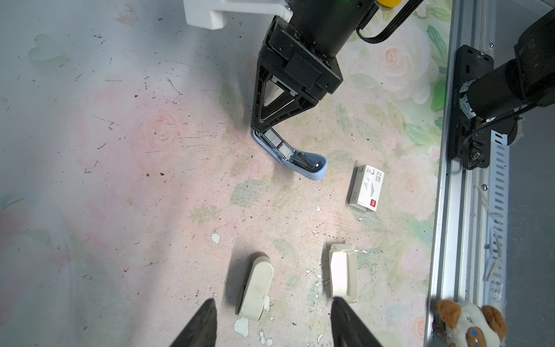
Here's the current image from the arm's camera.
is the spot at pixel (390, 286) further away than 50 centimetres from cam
nope
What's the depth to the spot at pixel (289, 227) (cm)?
26.4
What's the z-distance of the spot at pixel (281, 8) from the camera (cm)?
16.2
